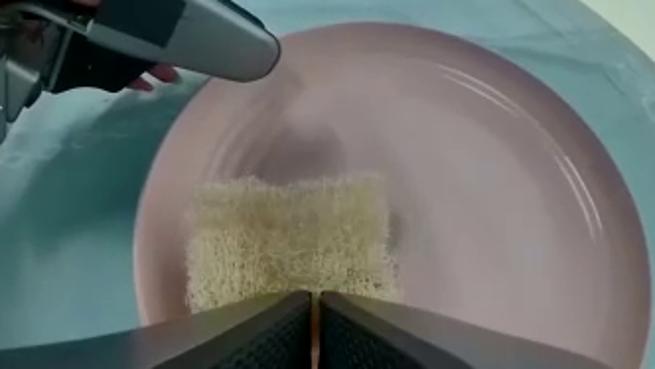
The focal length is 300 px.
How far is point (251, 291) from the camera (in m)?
0.12
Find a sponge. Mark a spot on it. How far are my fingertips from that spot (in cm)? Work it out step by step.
Where the fingertips would meet: at (299, 284), depth ≈ 10.7 cm
Sponge: at (289, 235), depth ≈ 12.6 cm
Ahead = object depth - fingertip depth = 12.6 - 10.7 = 1.9 cm
Right of the fingertips ≈ -0.6 cm
Down from the fingertips ≈ -1.3 cm
Distance = √(ahead² + right² + down²) = √(1.9² + (-0.6)² + (-1.3)²) = 2.4 cm
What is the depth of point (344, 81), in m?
0.19
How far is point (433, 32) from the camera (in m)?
0.19
